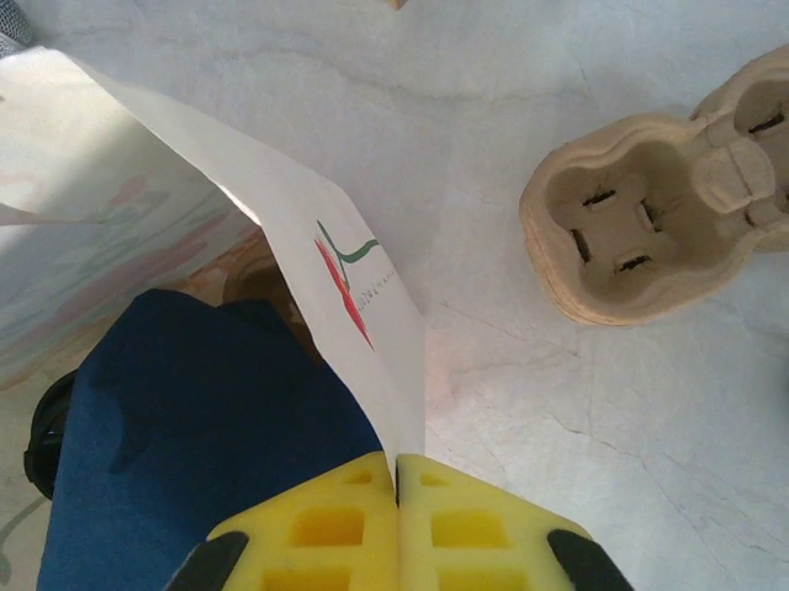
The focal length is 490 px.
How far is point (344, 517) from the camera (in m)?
0.070
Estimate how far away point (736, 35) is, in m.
0.337
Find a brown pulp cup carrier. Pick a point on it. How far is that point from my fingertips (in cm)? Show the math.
Where the fingertips would meet: at (396, 479), depth ≈ 9.3 cm
Brown pulp cup carrier: at (650, 209), depth ≈ 29.8 cm
Ahead = object depth - fingertip depth = 29.8 - 9.3 = 20.5 cm
Right of the fingertips ≈ 16.0 cm
Down from the fingertips ≈ -8.9 cm
Distance = √(ahead² + right² + down²) = √(20.5² + 16.0² + (-8.9)²) = 27.5 cm
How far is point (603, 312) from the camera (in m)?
0.259
